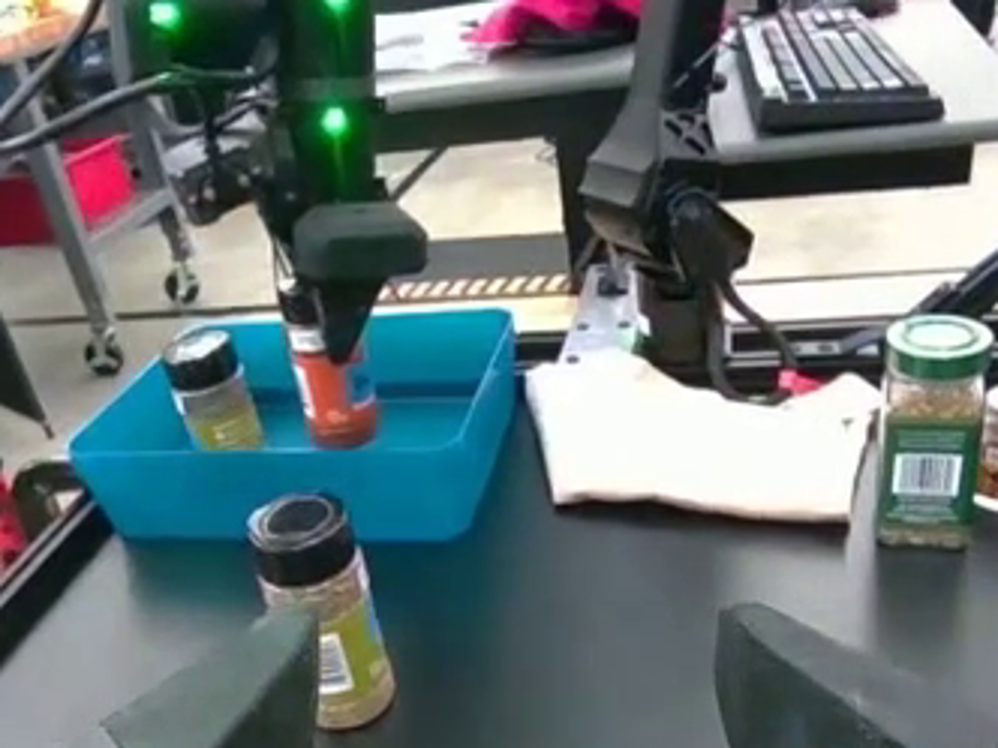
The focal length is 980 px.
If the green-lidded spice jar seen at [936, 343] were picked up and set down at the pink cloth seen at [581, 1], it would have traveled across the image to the left.
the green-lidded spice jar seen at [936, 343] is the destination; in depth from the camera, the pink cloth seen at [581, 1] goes closer
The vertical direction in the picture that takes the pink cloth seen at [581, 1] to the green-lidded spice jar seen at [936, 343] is down.
